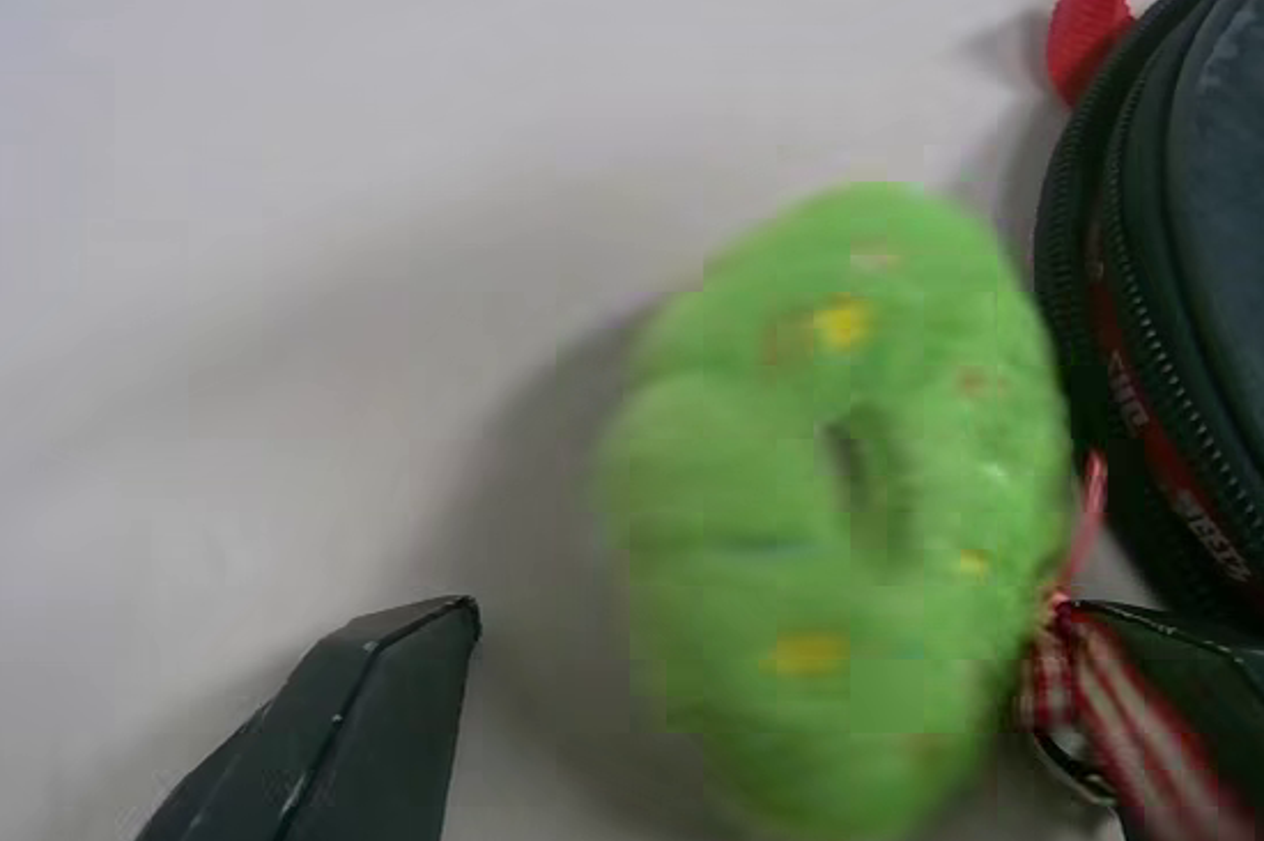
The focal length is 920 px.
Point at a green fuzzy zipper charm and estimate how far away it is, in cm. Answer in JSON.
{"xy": [837, 446], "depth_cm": 9.3}
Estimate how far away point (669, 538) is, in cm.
8.7
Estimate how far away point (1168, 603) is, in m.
0.114
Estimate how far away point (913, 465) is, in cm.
9.0
